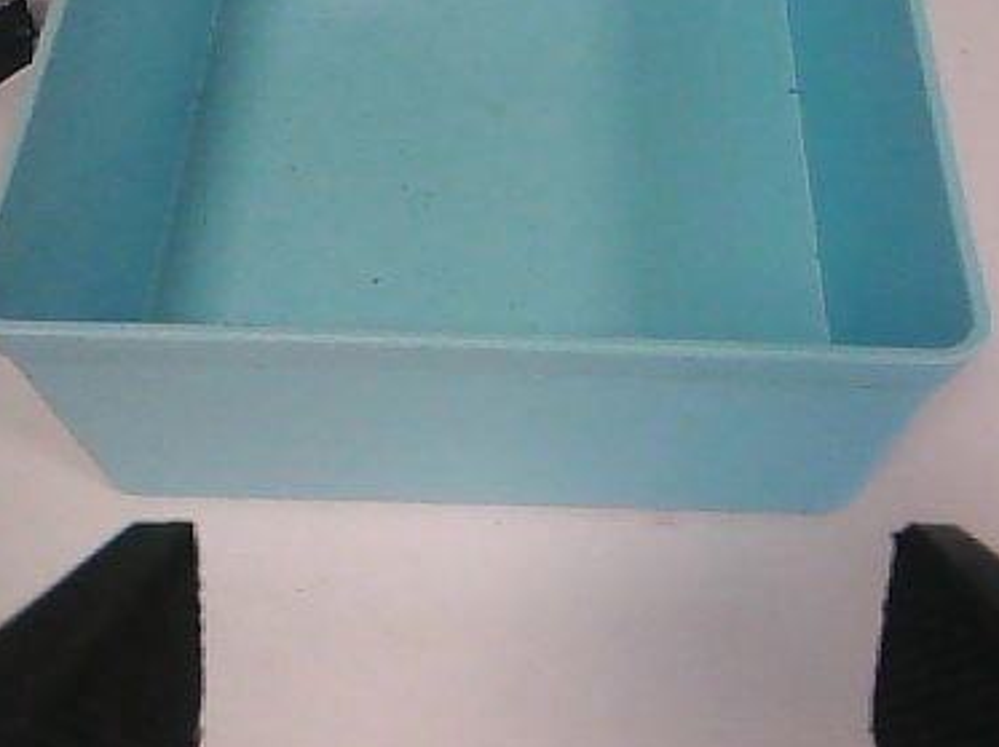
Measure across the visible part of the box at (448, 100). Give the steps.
True size ~ 23.4 cm
Endpoints: (33, 100), (938, 100)
Apparent size = 938 - 33 = 905 px
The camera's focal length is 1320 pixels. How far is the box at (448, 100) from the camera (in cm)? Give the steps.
Depth = focal length * true size / apparent size = 1320 * 23.4 / 905 = 34.1 cm
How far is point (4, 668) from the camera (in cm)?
8.6
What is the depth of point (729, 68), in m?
0.485
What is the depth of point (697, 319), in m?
0.423
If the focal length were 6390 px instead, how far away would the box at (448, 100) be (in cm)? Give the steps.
Depth = focal length * true size / apparent size = 6390 * 23.4 / 905 = 165.2 cm
